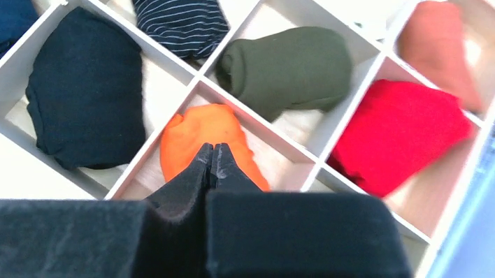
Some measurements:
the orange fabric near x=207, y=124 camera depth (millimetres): 209
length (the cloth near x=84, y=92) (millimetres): 110
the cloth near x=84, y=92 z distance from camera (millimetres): 199
